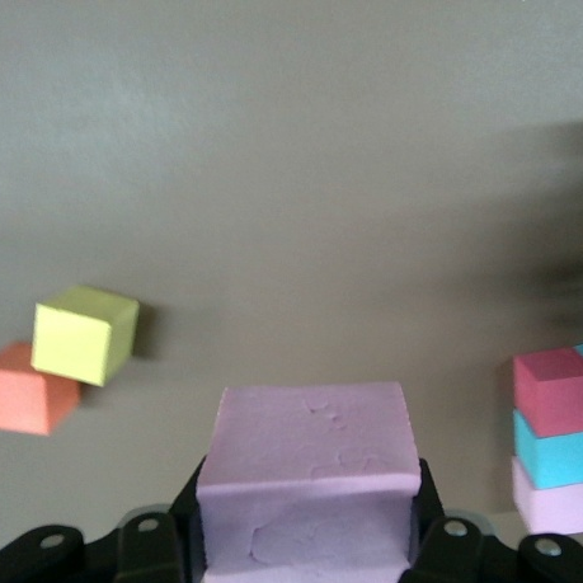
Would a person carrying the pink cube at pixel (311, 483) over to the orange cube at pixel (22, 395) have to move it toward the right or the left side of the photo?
left

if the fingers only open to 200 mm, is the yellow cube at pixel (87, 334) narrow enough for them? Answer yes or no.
yes

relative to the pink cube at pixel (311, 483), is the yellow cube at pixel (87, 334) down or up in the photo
up

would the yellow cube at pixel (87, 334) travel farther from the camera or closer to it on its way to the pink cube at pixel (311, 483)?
closer

